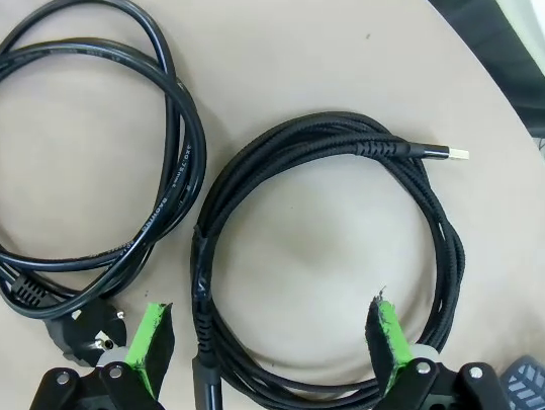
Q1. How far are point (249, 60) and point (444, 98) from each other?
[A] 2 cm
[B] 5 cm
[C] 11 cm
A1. C

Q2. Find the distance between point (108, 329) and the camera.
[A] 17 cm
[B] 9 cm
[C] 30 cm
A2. A

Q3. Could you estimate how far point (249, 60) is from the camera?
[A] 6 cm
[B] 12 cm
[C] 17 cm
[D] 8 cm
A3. C

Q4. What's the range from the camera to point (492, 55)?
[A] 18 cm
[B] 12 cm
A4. A

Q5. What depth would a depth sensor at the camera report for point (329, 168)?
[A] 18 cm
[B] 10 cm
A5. A

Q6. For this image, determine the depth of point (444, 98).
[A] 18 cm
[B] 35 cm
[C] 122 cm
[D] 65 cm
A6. A

